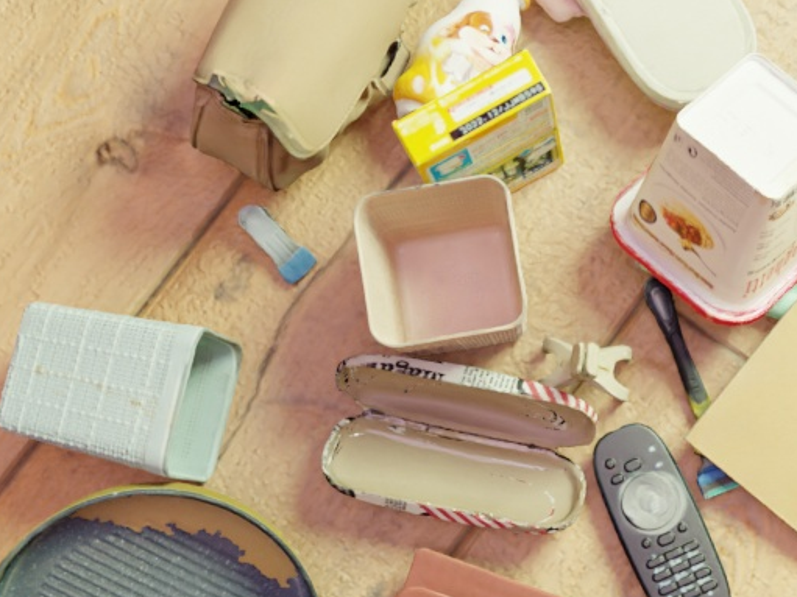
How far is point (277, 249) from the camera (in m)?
0.90
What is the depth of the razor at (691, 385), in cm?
89.4
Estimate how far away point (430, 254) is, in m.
0.81
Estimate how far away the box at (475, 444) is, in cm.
86.0
